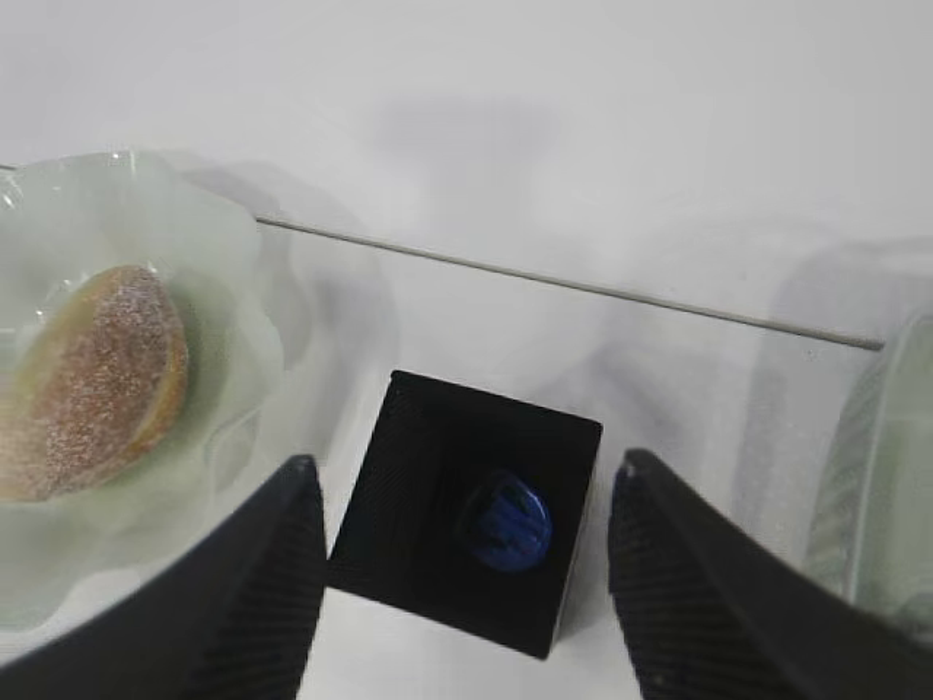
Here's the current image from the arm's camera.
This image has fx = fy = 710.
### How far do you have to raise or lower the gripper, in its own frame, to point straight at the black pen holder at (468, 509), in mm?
down: 128mm

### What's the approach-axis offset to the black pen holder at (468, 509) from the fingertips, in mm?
146mm

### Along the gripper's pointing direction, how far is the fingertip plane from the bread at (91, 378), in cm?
17.4cm

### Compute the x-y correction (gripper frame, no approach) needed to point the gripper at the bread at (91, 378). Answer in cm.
left: 15.5cm / down: 7.6cm

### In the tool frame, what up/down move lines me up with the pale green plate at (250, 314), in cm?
down: 5.9cm

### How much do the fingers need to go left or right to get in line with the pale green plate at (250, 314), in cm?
left: 9.3cm

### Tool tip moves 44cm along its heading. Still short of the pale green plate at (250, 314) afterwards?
no

